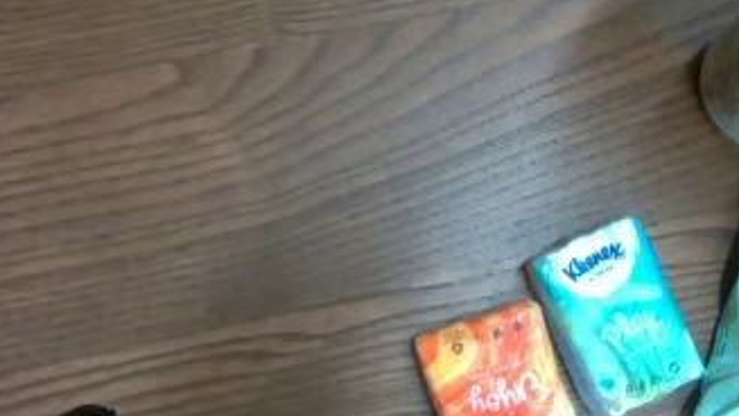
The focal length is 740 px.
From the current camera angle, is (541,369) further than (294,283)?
No

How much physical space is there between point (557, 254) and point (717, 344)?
0.285ft

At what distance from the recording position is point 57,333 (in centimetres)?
33.4

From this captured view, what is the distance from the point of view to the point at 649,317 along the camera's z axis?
28.7 cm

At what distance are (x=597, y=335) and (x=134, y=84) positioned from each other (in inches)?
9.08

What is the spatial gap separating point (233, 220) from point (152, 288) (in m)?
0.044

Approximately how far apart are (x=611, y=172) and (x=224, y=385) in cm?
19.4

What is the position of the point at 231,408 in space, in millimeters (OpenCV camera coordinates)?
(-57, 85, 325)

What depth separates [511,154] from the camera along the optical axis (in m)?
0.332

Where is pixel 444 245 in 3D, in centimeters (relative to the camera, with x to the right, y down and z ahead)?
(3.4, 1.7, 32.8)

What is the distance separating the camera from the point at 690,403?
1.020ft

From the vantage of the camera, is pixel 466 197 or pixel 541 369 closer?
pixel 541 369

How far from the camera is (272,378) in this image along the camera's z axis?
1.068 feet

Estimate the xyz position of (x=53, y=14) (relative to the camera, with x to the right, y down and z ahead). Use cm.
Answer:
(-14.1, -8.7, 35.4)

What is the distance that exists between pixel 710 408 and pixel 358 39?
0.742 ft

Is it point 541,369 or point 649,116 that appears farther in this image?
point 649,116

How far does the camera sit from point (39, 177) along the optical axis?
0.344 metres

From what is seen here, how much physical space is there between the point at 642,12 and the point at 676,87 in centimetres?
4.0

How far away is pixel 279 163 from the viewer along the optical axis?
338mm

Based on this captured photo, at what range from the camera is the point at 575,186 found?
0.328m

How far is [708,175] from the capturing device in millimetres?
324
